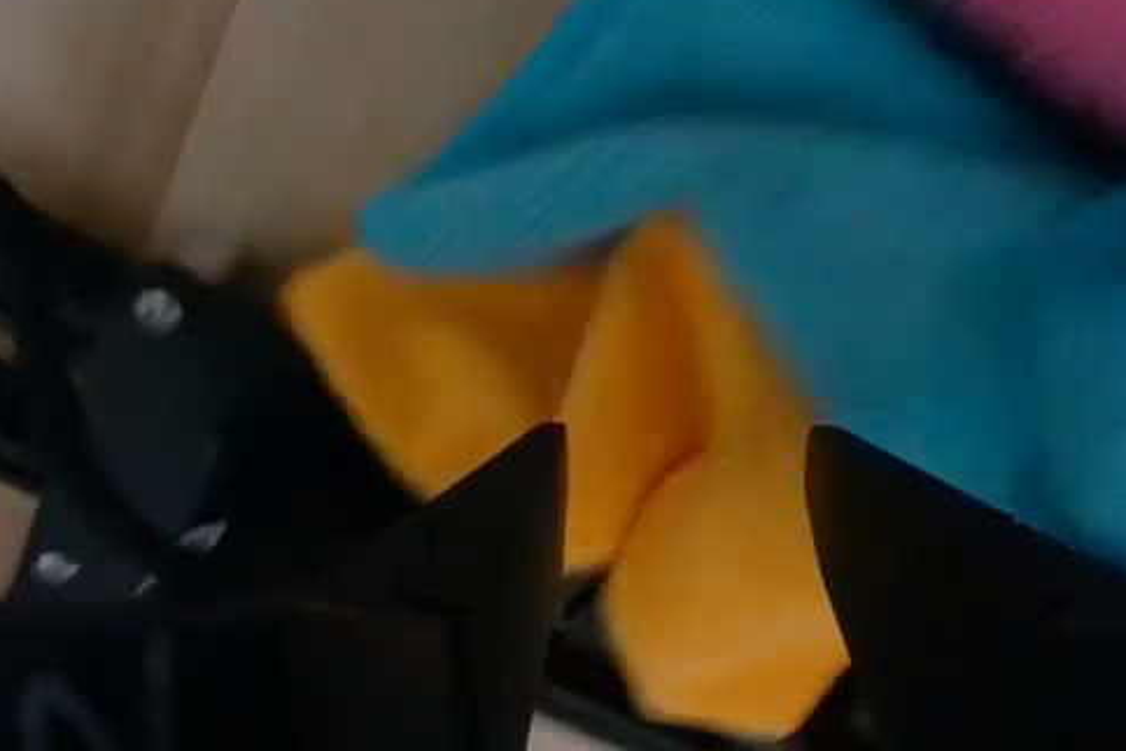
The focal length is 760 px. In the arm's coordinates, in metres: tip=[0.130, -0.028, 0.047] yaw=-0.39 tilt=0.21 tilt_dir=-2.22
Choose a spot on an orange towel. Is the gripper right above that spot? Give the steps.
Orange towel: at (674, 472)
Spot straight below the gripper: (700, 392)
Offset right in the image ≈ -0.004 m
Offset up in the image ≈ -0.016 m
Image right, in the arm's axes = (cos(yaw), sin(yaw)) = (cos(-0.39), sin(-0.39)) = (0.925, -0.380)
Image up, in the arm's axes = (-sin(yaw), cos(yaw)) = (0.380, 0.925)
Move = offset right × image right + offset up × image up = -0.004 × (0.925, -0.380) + (-0.016) × (0.380, 0.925) = (-0.010, -0.013) m
Goal = tip + move = (0.130, -0.028) + (-0.010, -0.013) = (0.120, -0.041) m
Length of the move = √((-0.010)² + (-0.013)²) = 0.016 m
Lined up (within 0.02 m)? 0.016 < 0.02, so yes
